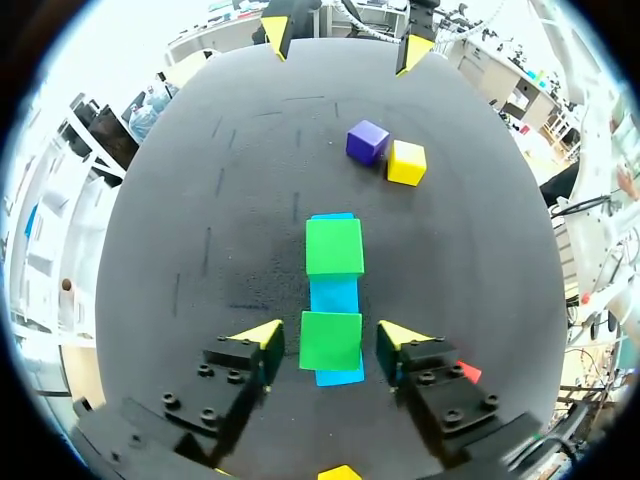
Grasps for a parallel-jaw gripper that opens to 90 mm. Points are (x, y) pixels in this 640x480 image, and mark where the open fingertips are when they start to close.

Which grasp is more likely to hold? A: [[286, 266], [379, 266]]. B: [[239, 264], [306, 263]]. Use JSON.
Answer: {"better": "A", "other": "finger_hits_object"}

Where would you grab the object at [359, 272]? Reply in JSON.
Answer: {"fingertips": [[294, 260], [371, 259]]}

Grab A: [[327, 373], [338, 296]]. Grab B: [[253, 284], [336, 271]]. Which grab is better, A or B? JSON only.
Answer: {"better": "A", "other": "misses"}

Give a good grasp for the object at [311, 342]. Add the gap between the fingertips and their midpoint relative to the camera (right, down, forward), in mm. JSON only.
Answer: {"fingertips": [[288, 335], [371, 337]], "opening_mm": 53, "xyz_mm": [0, 58, 123]}

